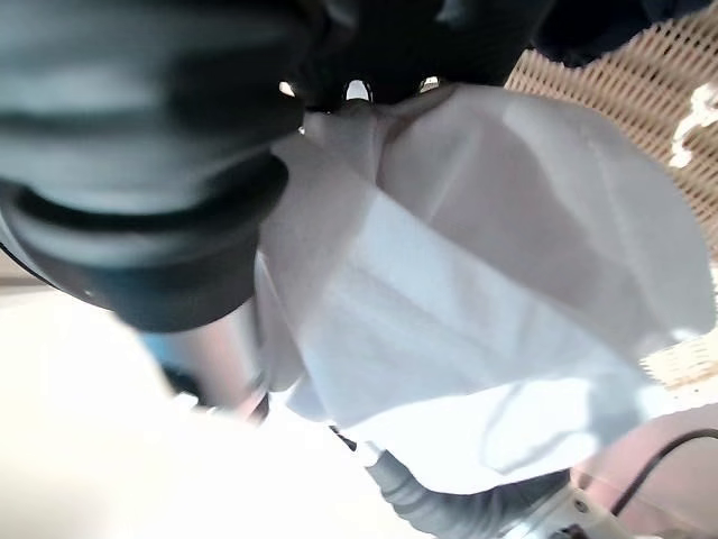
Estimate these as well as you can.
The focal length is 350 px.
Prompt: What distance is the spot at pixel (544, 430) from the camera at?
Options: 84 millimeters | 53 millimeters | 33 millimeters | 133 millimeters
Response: 133 millimeters

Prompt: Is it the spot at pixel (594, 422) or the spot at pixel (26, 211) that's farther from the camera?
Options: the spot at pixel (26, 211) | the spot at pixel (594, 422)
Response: the spot at pixel (594, 422)

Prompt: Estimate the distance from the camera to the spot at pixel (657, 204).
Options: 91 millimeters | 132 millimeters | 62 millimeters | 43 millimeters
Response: 132 millimeters

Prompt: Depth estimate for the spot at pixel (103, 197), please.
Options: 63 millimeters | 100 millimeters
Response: 63 millimeters

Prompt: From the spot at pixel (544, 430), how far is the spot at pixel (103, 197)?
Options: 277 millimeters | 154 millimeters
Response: 154 millimeters

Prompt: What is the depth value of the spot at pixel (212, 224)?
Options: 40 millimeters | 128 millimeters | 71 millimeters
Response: 71 millimeters

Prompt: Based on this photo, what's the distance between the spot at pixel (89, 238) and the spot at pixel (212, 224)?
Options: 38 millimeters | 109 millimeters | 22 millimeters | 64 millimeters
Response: 22 millimeters

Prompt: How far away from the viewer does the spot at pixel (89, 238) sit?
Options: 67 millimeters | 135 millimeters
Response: 67 millimeters

